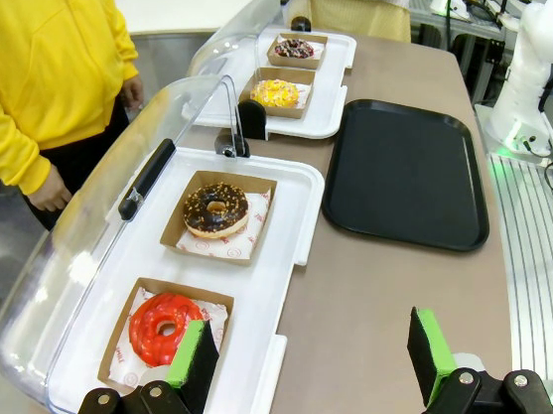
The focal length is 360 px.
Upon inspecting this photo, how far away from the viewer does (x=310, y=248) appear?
494mm

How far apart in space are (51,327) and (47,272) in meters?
0.064

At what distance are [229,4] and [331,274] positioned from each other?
1.193 metres

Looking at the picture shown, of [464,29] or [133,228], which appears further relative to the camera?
[464,29]

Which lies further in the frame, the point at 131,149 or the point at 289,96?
the point at 289,96

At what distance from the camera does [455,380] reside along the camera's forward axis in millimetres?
87

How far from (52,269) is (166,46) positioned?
3.585ft

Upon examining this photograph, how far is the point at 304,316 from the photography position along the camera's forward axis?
426 mm

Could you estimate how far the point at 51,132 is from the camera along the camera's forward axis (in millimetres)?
619

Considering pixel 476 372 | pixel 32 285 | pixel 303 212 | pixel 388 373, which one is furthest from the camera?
pixel 303 212

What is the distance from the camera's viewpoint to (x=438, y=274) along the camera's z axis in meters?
0.457

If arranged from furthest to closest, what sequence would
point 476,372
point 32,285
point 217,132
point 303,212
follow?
1. point 217,132
2. point 303,212
3. point 32,285
4. point 476,372

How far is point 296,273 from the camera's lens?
46.8cm

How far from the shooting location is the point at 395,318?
418mm

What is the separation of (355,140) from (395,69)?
33.9cm

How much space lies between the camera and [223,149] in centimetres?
56.1

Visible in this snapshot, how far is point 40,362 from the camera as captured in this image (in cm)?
20.6

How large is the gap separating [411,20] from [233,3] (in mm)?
1037

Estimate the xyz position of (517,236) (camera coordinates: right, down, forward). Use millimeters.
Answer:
(512, 57, 642)

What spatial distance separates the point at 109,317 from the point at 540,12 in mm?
1001

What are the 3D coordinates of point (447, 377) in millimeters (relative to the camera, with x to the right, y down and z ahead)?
(53, 53, 94)

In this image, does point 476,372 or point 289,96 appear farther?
point 289,96

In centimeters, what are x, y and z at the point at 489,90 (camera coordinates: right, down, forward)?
(135.3, -76.6, 193.7)
